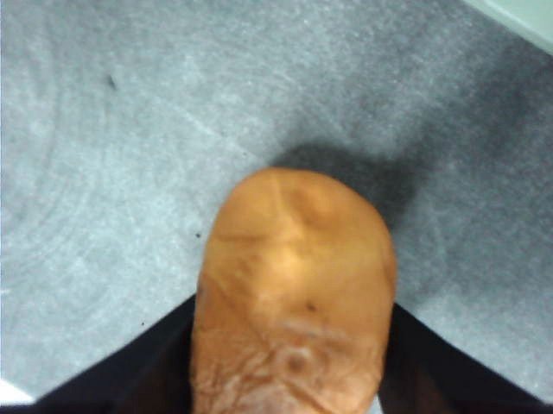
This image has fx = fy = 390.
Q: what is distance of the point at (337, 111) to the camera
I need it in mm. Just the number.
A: 114
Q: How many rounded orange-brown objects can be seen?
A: Just one
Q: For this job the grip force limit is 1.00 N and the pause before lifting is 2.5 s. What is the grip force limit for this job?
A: The grip force limit is 1.00 N.
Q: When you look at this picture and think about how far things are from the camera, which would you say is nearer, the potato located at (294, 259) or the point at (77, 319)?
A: potato located at (294, 259)
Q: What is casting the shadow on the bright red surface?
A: The surface is grey, not bright red, and the rounded orange-brown object seems to cast the shadow.
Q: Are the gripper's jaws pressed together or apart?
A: Apart
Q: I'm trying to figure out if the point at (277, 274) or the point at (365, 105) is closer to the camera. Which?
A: point at (277, 274)
